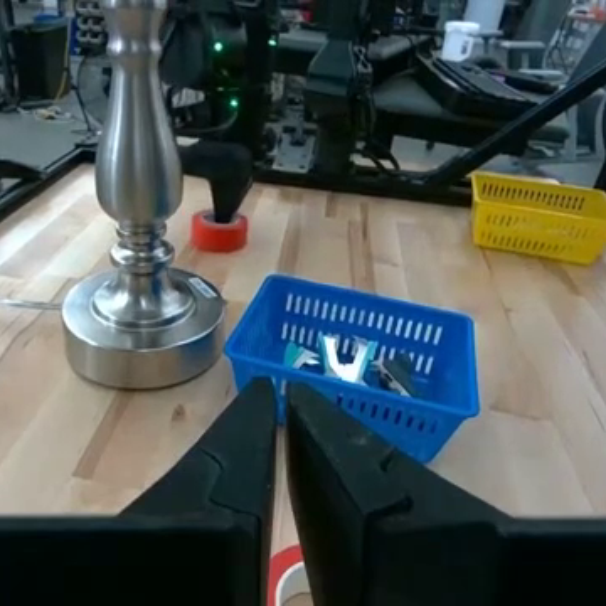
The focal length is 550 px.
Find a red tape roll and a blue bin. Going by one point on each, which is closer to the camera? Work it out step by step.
Red tape roll: at (216, 236), depth ≈ 58.8 cm
Blue bin: at (302, 310), depth ≈ 42.9 cm
Comparison: 42.9 < 58.8
Closer to the camera: blue bin
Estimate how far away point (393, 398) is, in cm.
31.7
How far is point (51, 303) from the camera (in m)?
0.469
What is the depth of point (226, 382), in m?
0.402
